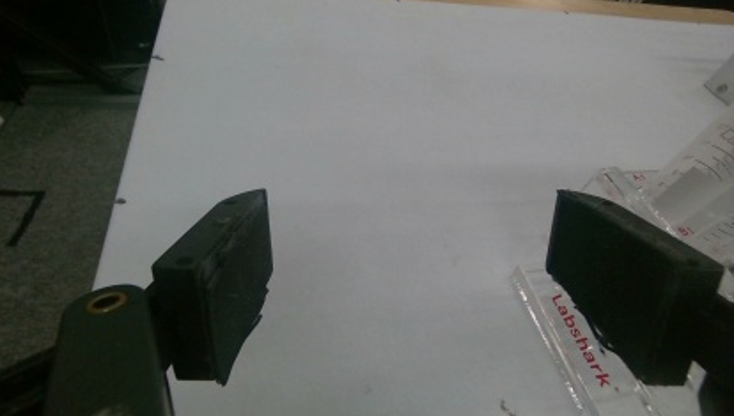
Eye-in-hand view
how far between point (x=233, y=124) and point (x=144, y=277)
Use cm. Tell me briefly.

Somewhere around 10.3 centimeters.

What's the distance between point (x=708, y=193) and point (x=350, y=123)? Use cm. Tell me briefly.

Roughly 17.6 centimeters.

From this vantage point, how far off is point (x=350, y=123)? Use cm. Tell me briefly.

Around 24.1 centimeters.

Give the depth of point (x=476, y=149) relative to the camera. Use cm. Tell me briefly.

Estimated at 24.5 centimeters.

